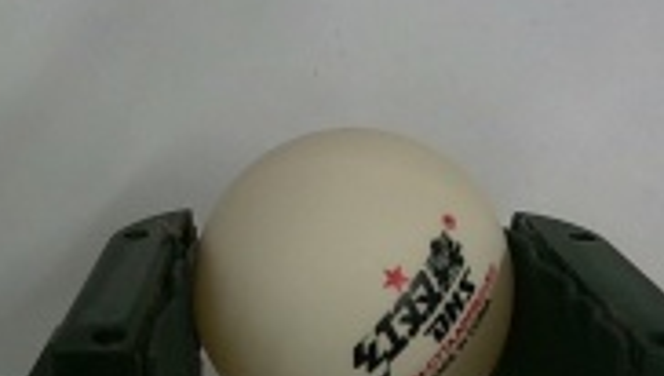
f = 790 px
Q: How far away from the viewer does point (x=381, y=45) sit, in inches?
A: 7 in
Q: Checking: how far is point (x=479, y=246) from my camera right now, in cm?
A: 8 cm
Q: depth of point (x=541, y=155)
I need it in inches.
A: 7 in
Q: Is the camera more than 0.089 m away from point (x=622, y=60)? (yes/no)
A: Yes
